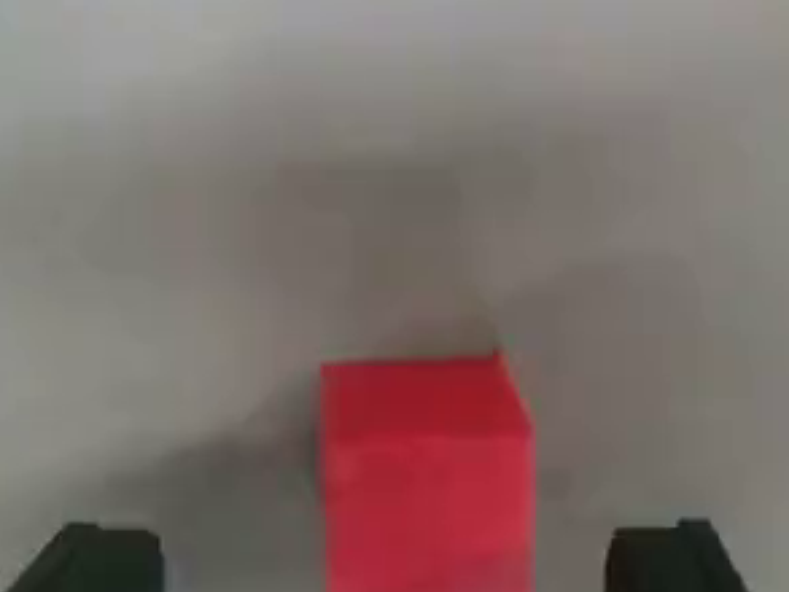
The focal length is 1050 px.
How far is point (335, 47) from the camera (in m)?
0.186
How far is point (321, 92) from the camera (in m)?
0.187
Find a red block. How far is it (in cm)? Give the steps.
Location: (426, 485)
Endpoints: (322, 494), (535, 483)
Size in pixels = √((535 − 322)² + (494 − 483)²) = 213 px
True size ≈ 3.4 cm
Depth = focal length × true size ÷ size in pixels = 1050 × 3.4 ÷ 213 = 16.8 cm
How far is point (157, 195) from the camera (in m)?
0.188
